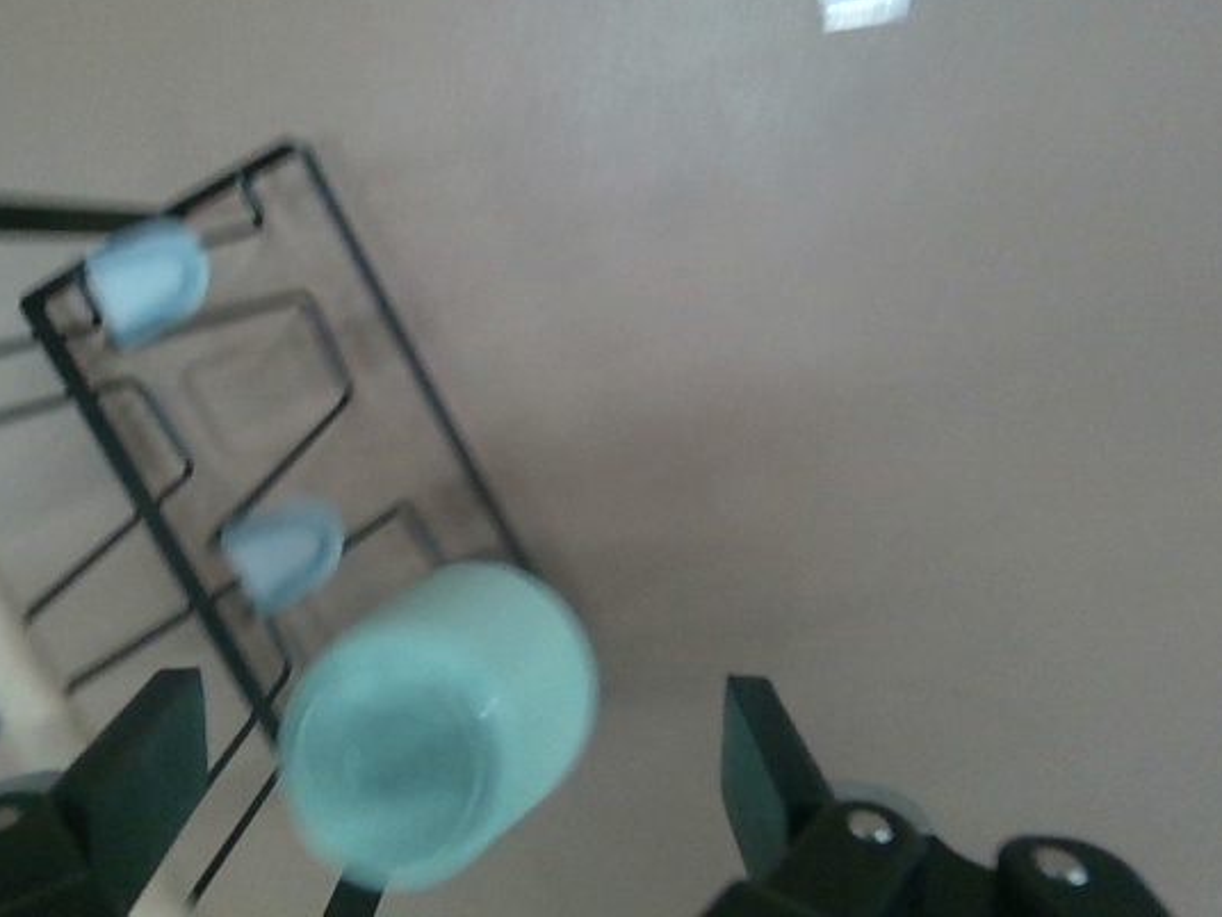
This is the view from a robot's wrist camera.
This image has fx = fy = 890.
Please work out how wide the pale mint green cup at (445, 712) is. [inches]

Best guess: 2.4 inches.

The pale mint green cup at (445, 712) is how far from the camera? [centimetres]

Maybe 21.0 centimetres.

